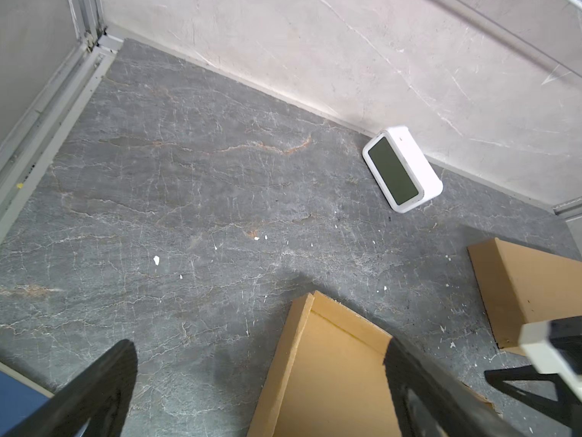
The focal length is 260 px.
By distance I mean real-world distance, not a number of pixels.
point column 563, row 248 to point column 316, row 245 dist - 69.1 cm
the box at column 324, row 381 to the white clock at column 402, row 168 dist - 32.8 cm
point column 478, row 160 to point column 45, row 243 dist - 82.4 cm
